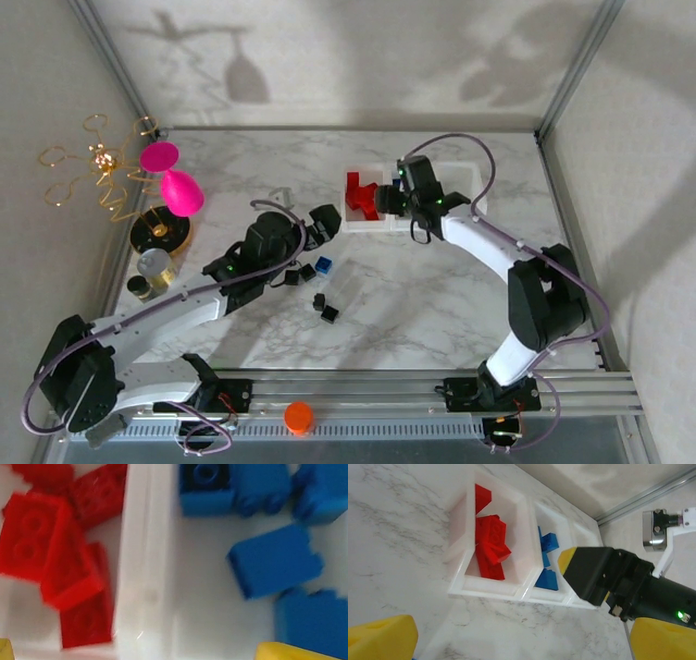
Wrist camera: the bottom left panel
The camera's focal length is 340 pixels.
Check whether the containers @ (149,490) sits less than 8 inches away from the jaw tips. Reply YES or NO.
YES
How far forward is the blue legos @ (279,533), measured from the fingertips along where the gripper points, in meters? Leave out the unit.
0.103
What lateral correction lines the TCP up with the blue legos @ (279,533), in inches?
3.2 right
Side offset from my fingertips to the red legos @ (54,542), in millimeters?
43 left
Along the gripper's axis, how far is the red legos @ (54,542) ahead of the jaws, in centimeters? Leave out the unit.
9.3
